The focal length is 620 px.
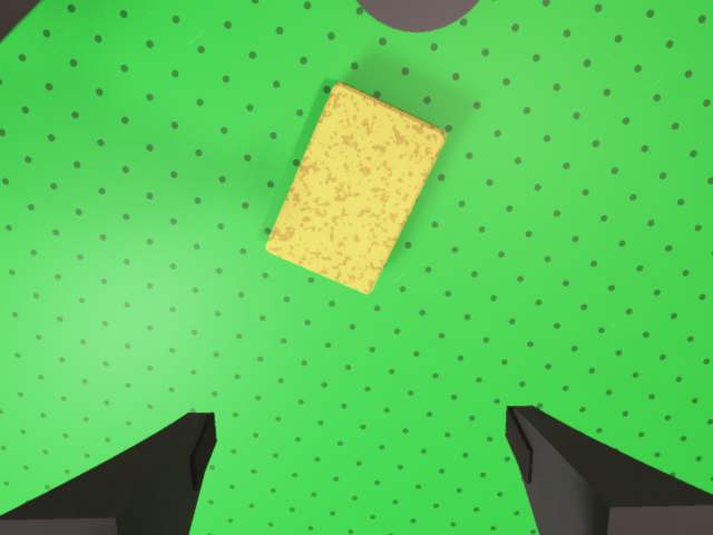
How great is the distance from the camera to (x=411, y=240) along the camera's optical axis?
1.375ft

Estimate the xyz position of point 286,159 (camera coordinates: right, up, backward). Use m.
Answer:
(-0.045, 0.070, -0.404)

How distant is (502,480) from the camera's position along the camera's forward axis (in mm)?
475

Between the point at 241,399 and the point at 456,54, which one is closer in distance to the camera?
the point at 456,54

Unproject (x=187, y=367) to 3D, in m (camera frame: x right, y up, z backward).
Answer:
(-0.122, -0.072, -0.450)

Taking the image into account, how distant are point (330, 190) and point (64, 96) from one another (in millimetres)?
180

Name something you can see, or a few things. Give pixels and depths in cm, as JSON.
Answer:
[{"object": "sponge", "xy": [354, 187], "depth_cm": 37.7}]

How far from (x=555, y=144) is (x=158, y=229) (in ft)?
0.87

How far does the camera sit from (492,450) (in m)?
0.47

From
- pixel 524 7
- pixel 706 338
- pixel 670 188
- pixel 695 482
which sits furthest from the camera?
pixel 695 482

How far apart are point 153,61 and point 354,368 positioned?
0.24 meters

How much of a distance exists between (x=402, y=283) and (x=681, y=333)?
0.653 ft

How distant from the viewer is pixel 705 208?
1.345 ft

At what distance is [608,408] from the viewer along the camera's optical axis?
1.495ft

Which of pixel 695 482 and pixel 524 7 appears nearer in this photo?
pixel 524 7

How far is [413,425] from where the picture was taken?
46.2cm

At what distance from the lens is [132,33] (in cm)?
38.2

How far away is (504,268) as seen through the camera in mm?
424
